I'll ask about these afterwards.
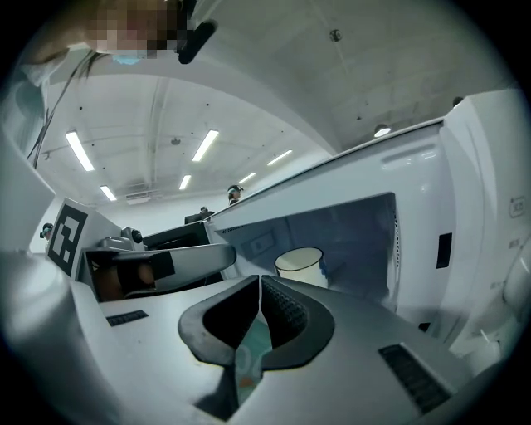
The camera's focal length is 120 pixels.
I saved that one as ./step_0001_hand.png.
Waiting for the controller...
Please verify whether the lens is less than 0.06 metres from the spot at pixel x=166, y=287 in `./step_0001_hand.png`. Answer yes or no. No.
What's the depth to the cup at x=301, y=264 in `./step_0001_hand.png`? 0.179 metres.
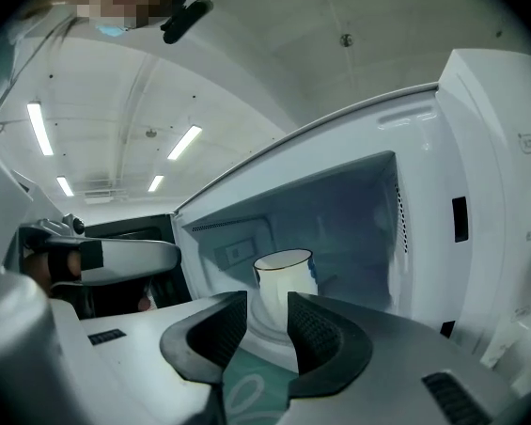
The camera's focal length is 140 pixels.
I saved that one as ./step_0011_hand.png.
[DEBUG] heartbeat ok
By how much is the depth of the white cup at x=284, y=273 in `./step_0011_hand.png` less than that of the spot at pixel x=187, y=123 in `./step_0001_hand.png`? 2.307 metres.
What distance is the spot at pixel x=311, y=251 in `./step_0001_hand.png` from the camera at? 0.191 metres.
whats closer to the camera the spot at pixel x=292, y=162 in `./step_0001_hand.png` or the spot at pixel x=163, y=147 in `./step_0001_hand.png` The spot at pixel x=163, y=147 in `./step_0001_hand.png`.
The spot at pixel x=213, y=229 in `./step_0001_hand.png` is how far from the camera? 0.248 metres.
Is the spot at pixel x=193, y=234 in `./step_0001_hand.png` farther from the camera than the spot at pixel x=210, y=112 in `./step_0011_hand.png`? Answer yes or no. No.
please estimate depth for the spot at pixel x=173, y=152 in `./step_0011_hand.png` 2.615 metres.
